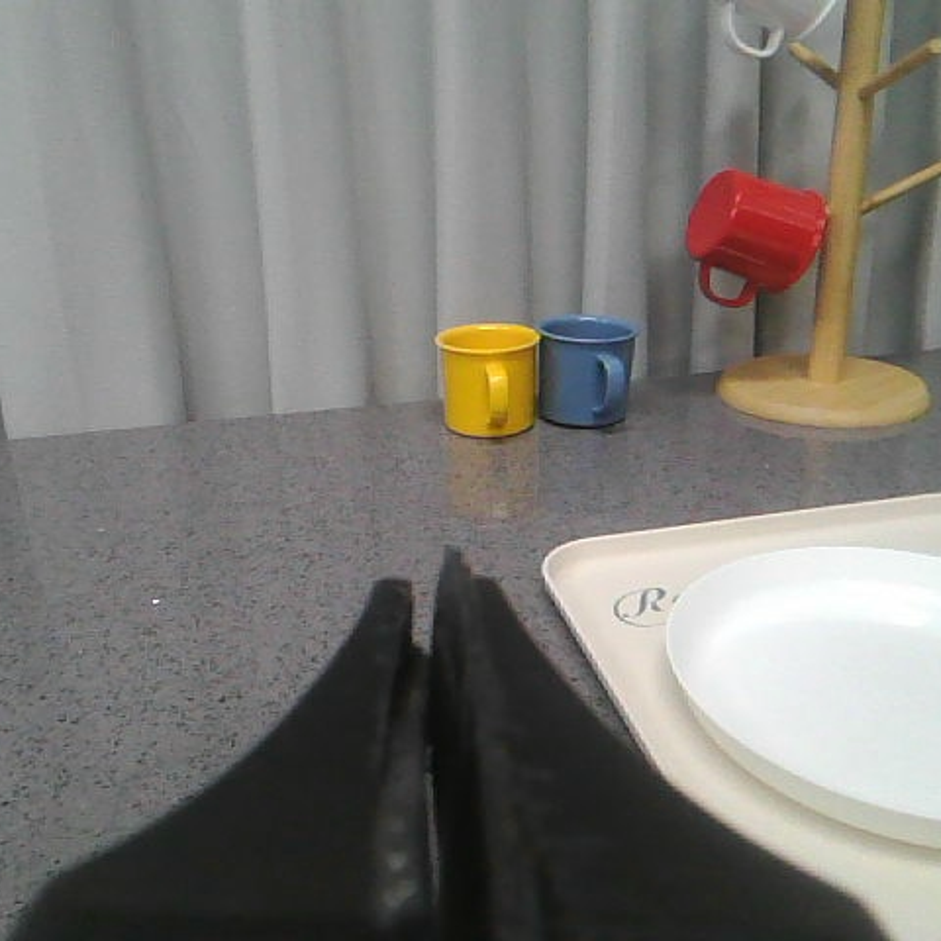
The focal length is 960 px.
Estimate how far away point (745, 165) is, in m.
0.781
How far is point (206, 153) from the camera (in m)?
0.706
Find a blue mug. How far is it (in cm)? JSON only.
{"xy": [585, 351], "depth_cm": 68.0}
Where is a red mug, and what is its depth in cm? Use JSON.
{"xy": [755, 226], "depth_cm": 65.8}
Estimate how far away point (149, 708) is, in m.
0.405
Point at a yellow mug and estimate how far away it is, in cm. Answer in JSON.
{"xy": [489, 357], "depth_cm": 66.4}
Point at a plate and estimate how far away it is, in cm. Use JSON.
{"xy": [885, 685], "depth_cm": 39.3}
